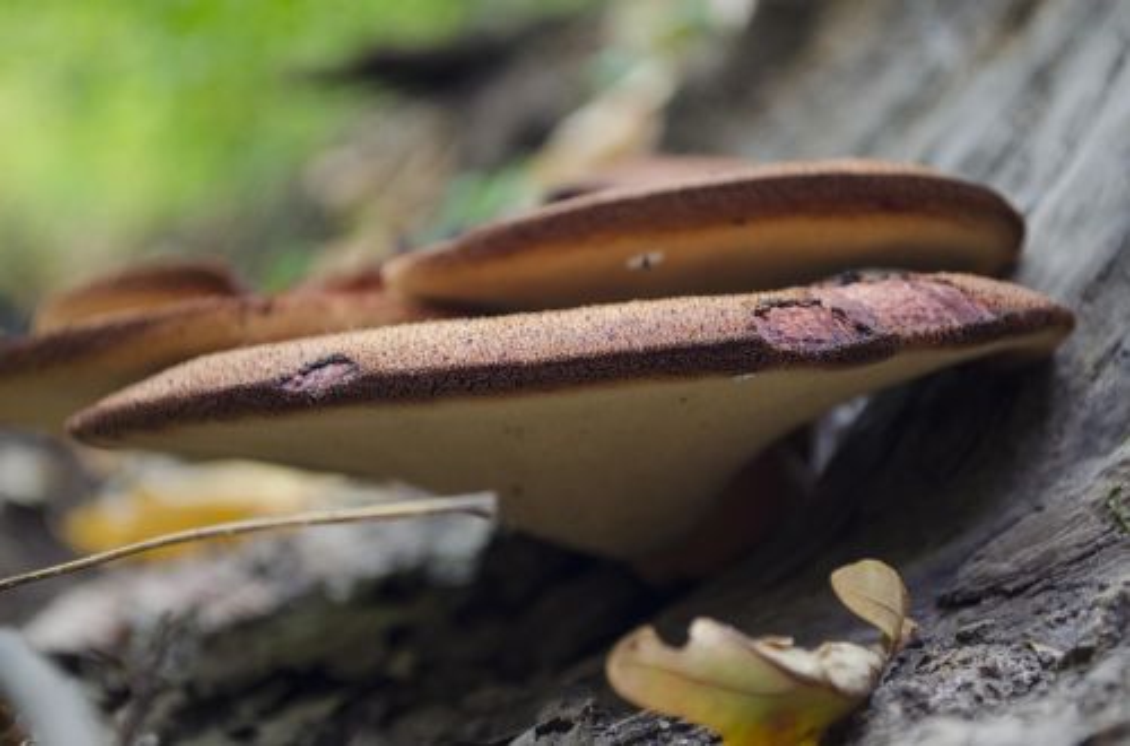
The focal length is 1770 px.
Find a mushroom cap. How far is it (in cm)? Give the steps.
Location: (579, 396)
Opposite edges: (77, 437), (1067, 328)
Size in the image = √((1067 − 77)² + (437 − 328)²) = 996 px
True size ≈ 14.5 cm
Depth = focal length × true size ÷ size in the image = 1770 × 14.5 ÷ 996 = 25.8 cm
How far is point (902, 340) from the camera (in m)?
0.254
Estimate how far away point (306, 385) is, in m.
0.246
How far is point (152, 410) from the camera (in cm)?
26.0
